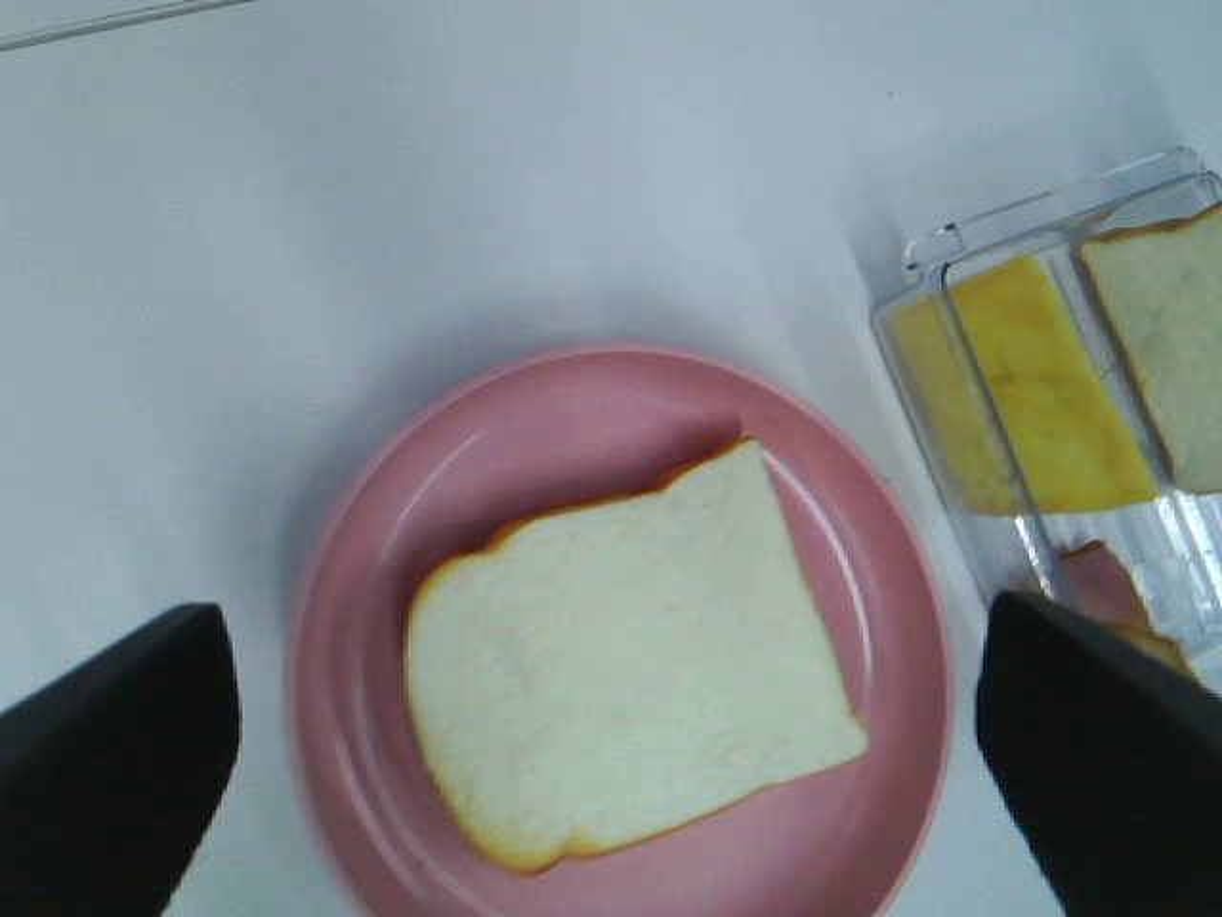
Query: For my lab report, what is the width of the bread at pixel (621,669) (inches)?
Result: My estimate is 5.1in.
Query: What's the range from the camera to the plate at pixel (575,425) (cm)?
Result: The camera is 31.2cm from the plate at pixel (575,425).
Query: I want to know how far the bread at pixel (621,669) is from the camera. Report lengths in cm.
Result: Roughly 28.4cm.
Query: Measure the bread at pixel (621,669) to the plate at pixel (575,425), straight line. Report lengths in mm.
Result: Around 80mm, point to point.
